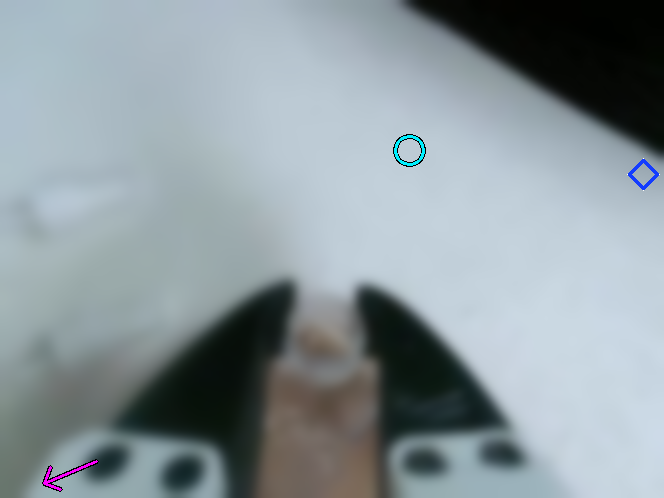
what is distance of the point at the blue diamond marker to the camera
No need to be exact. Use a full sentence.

The depth of the point at the blue diamond marker is 29 centimeters.

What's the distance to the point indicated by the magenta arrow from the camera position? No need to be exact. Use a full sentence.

The point indicated by the magenta arrow has a depth from the camera of 7 centimeters.

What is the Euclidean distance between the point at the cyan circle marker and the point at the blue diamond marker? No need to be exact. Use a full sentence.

A straight line from the point at the cyan circle marker to the point at the blue diamond marker would be 15 centimeters long.

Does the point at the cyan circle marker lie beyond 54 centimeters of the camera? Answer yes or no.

no

